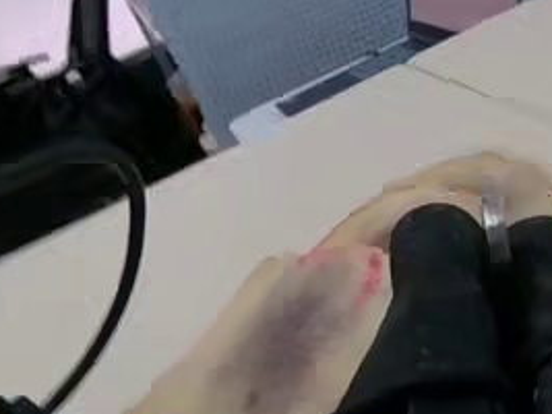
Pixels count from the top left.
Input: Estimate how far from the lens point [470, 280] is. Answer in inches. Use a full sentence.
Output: From where the picture was taken, point [470, 280] is about 3.2 inches away.
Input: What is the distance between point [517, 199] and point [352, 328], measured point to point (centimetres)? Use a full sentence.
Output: distance from point [517, 199] to point [352, 328] is roughly 12.0 centimetres
